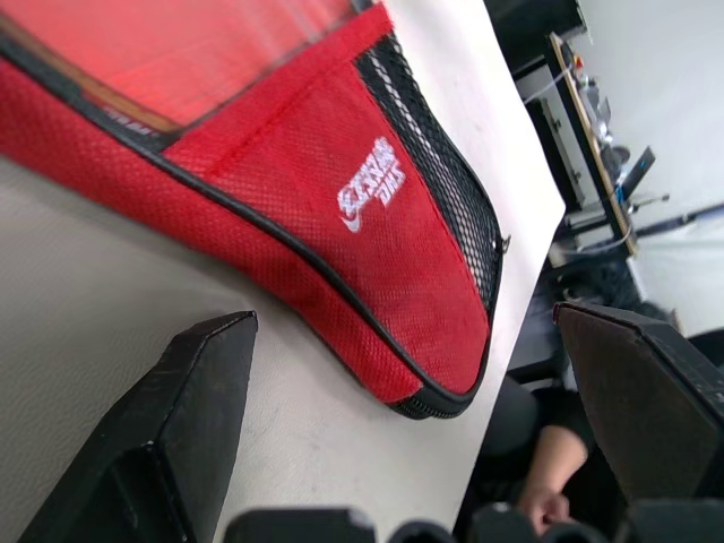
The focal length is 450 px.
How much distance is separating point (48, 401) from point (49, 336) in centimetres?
1.1

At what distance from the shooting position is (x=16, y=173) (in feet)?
0.25

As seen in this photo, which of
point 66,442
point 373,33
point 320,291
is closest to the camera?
point 66,442

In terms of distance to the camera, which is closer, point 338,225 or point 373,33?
point 338,225

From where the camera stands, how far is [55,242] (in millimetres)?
79

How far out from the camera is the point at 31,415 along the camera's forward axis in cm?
7.3

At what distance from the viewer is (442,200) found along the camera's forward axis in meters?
0.17

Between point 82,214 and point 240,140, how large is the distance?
34 mm

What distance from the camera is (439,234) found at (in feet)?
0.52

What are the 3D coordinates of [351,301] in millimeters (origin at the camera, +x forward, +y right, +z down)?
(112, -3, 7)

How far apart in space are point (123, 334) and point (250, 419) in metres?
0.03

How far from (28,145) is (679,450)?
113 mm

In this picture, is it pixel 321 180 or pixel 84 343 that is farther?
pixel 321 180

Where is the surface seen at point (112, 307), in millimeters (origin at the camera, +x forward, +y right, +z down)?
(85, -48, 7)

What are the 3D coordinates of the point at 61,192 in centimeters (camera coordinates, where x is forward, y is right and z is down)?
(8.0, -5.5, -1.5)

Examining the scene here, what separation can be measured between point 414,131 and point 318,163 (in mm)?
69

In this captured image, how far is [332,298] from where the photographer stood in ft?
0.36

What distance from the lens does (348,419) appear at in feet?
0.42

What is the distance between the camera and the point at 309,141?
11.2 cm

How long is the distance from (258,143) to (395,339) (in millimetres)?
63

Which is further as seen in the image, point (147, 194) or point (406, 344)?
point (406, 344)

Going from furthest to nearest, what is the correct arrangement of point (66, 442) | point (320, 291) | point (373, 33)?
point (373, 33) → point (320, 291) → point (66, 442)

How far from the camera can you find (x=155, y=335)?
8.9cm
